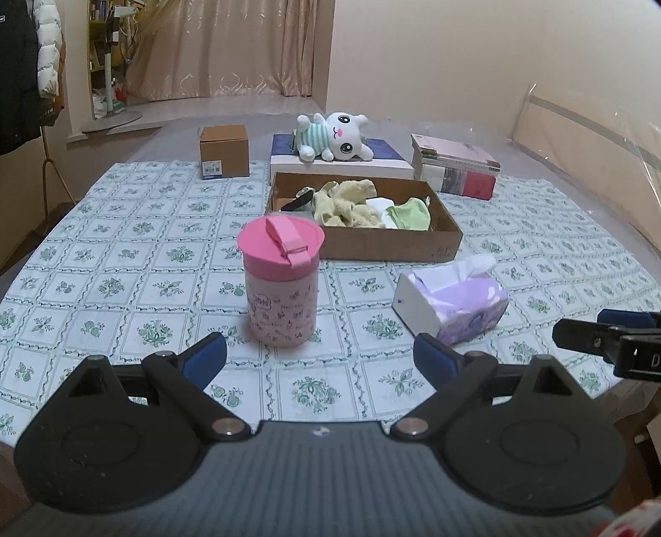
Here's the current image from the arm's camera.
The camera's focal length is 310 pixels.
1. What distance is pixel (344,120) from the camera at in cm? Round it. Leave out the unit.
70
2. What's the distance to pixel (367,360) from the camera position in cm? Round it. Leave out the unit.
37
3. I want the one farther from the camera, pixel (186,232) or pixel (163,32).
pixel (163,32)
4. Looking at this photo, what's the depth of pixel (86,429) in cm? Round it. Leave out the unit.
5
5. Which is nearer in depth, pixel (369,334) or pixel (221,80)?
pixel (369,334)
